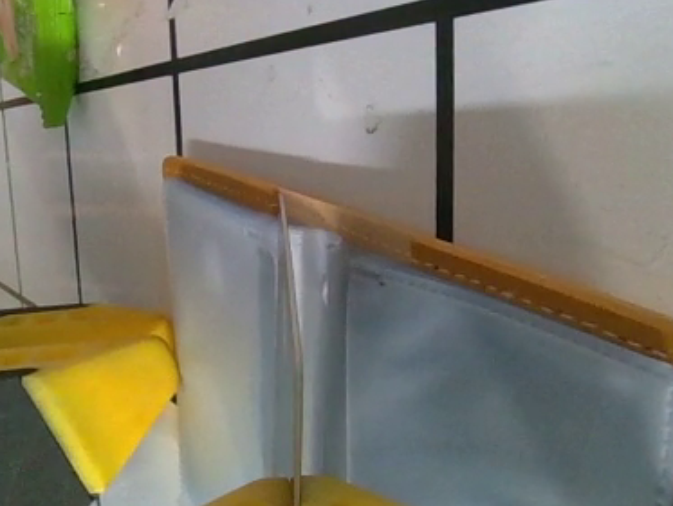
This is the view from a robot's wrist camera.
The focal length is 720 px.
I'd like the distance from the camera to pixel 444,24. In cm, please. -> 11.7 centimetres
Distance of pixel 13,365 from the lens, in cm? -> 17.0 centimetres
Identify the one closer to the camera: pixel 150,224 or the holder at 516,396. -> The holder at 516,396
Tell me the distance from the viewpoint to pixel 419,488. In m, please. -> 0.126 metres
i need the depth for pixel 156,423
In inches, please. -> 9.3 inches
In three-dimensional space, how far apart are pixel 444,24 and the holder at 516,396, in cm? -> 6.0 centimetres
